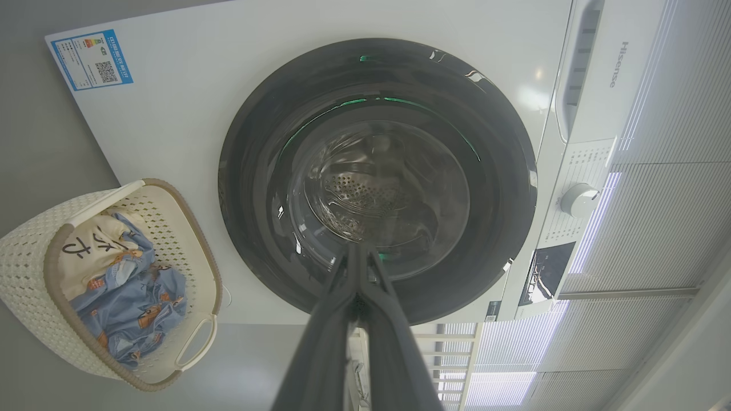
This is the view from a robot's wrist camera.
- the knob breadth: 5.2 centimeters
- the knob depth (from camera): 43.6 centimeters
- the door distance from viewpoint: 38.9 centimeters
